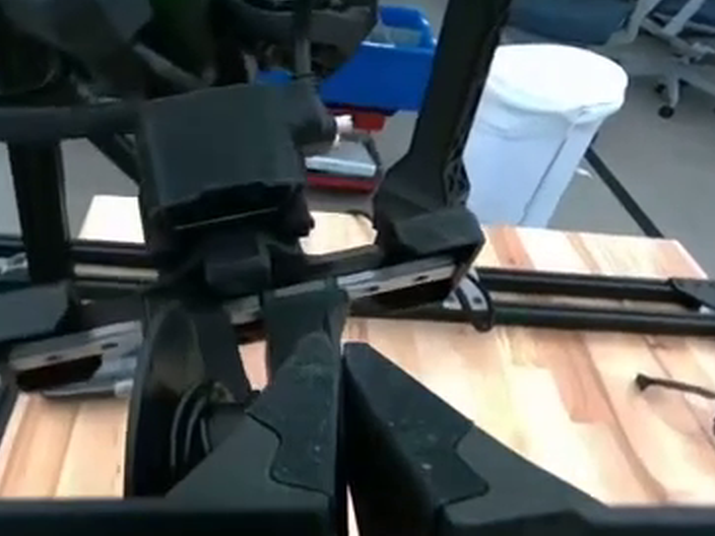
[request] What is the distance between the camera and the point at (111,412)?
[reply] 51.7 centimetres
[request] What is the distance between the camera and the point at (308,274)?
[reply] 21.8 centimetres
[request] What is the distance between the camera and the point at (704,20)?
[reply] 323.1 centimetres
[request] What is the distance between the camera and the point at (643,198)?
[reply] 267.4 centimetres
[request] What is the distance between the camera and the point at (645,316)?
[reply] 73.3 centimetres
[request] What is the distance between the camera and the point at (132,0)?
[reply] 18.8 centimetres
